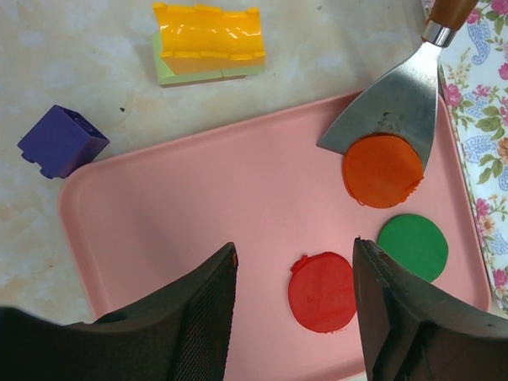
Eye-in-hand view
The estimated width of the ragged orange-red dough at pixel 382,169 is 2.3in.
The distance from the camera to the brown wooden handle at pixel 444,17 is 8.4in.
The distance from the camera to the pink tray at pixel 240,185 is 11.3in.
